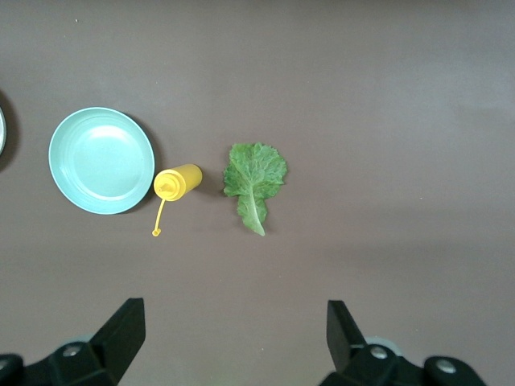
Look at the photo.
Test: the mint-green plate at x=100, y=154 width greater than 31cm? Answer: no
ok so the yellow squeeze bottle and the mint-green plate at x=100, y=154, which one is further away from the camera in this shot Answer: the mint-green plate
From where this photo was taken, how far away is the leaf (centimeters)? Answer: 57.5cm
